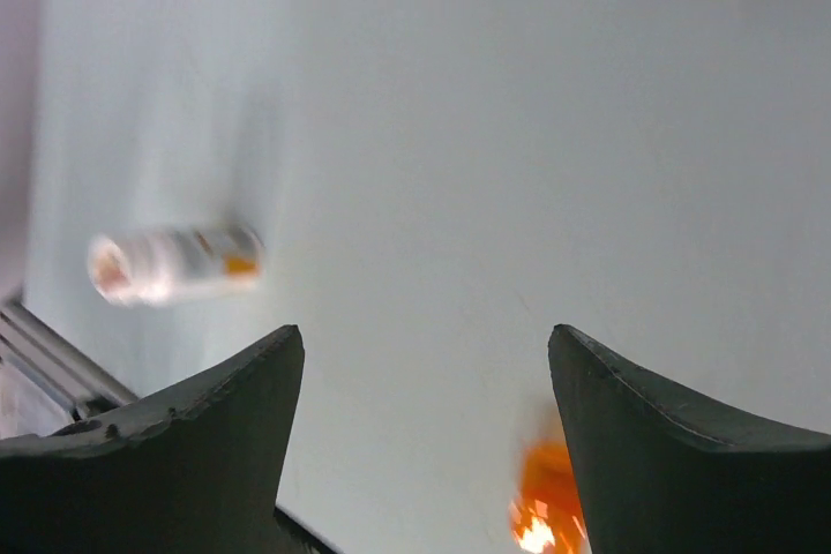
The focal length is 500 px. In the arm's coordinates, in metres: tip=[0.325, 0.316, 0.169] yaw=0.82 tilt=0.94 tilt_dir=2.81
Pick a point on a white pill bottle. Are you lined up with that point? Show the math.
White pill bottle: at (163, 266)
Going straight down, the gripper lands at: (555, 296)
Offset right in the picture ~ -0.222 m
Offset up in the picture ~ 0.015 m
Picture right, in the arm's axes = (cos(yaw), sin(yaw)) = (cos(0.82), sin(0.82)) = (0.682, 0.731)
Picture up, in the arm's axes = (-sin(yaw), cos(yaw)) = (-0.731, 0.682)
Move = offset right * picture right + offset up * picture up = -0.222 * (0.682, 0.731) + 0.015 * (-0.731, 0.682) = (-0.162, -0.152) m
Target = tip + move = (0.325, 0.316) + (-0.162, -0.152) = (0.163, 0.164) m
Distance to move = sqrt((-0.162)**2 + (-0.152)**2) = 0.222 m
Lined up (within 0.02 m)? 0.222 >= 0.02, so no
